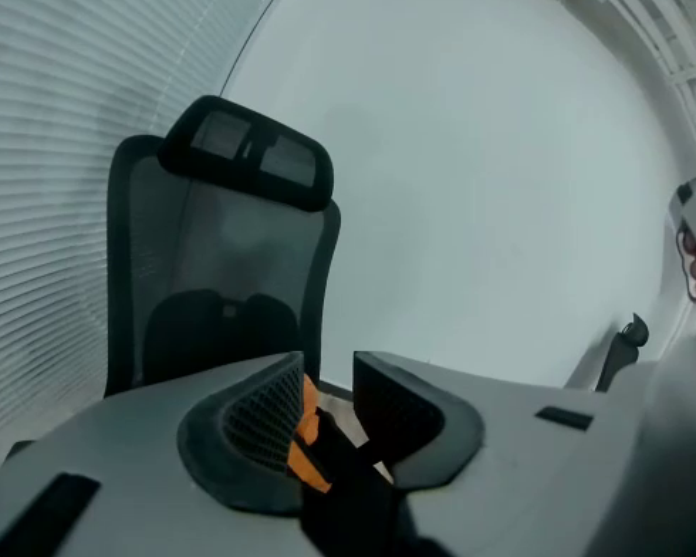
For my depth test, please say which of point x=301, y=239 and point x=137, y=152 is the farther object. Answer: point x=301, y=239
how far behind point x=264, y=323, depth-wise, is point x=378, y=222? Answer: approx. 32.8 cm
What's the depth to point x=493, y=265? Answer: approx. 81.3 cm
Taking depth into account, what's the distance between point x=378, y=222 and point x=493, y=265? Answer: approx. 52.2 cm
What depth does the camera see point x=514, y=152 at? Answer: approx. 65.5 cm
